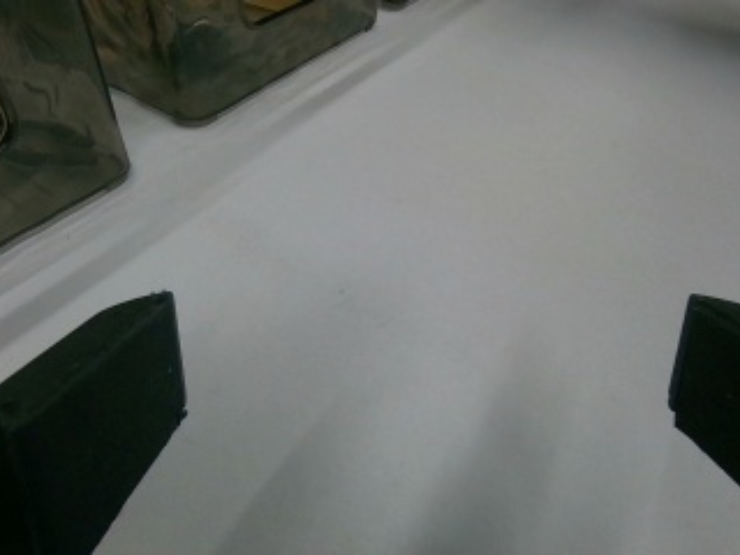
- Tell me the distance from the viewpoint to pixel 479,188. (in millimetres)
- 207 mm
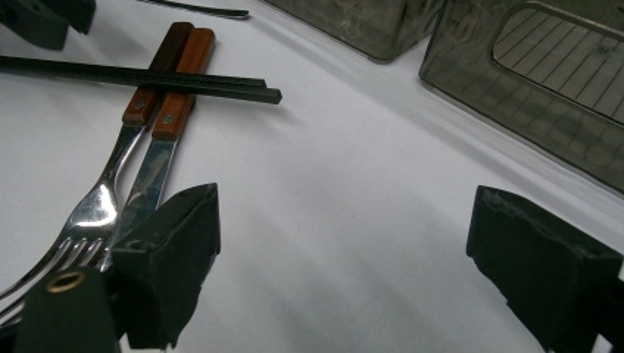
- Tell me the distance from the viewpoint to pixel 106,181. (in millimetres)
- 149 mm
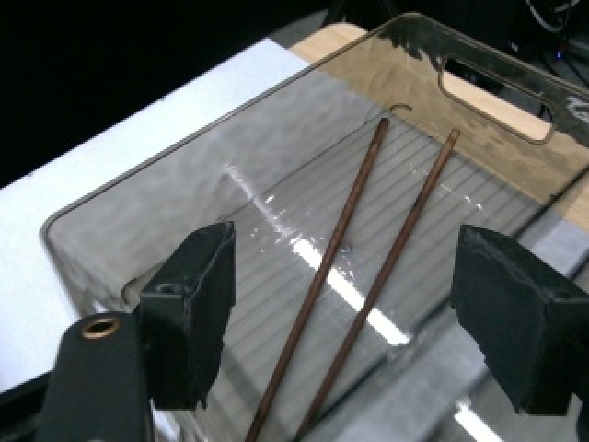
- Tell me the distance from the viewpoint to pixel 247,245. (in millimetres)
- 265 mm
